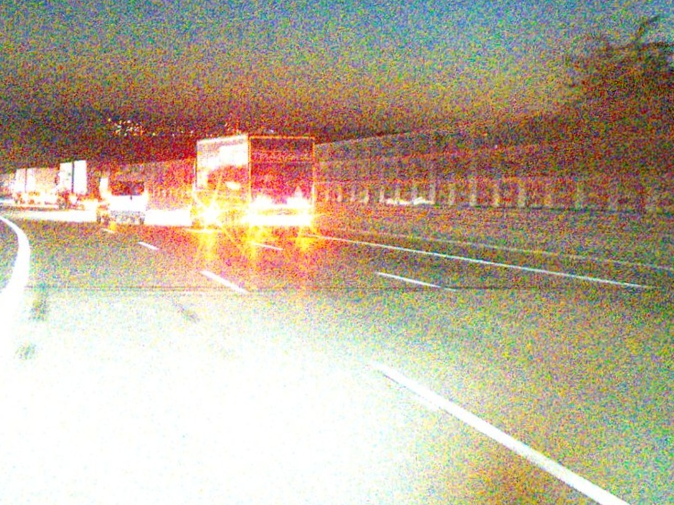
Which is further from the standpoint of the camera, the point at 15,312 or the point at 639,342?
the point at 15,312

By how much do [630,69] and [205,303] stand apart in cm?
3541

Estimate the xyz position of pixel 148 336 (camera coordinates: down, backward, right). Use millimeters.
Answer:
(960, -17096, -2243)

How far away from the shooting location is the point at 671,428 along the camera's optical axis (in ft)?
34.5

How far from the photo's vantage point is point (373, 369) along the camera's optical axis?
13.9 m

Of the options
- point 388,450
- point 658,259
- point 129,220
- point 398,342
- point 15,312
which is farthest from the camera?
point 129,220

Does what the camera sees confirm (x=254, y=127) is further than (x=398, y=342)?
Yes

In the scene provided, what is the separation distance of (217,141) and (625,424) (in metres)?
43.2

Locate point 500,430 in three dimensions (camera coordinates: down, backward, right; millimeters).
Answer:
(1170, -10242, 1106)

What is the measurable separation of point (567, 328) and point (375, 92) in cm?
3534

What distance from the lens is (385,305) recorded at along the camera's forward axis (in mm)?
22817

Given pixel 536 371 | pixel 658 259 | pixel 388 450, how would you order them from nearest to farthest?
pixel 388 450 < pixel 536 371 < pixel 658 259

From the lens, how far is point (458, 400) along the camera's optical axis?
11.8 metres

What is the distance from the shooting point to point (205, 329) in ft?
60.1

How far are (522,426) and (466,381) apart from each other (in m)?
2.70

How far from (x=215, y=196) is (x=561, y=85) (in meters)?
16.1

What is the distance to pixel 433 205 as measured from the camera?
192 ft

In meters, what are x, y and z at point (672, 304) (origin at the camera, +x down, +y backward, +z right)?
(0.77, -23.77, 5.25)

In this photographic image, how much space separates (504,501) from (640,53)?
48600mm

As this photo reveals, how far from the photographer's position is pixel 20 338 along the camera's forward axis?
54.0 feet

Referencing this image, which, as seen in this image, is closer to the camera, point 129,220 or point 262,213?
point 262,213

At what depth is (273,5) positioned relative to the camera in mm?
52986

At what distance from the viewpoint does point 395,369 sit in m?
13.9
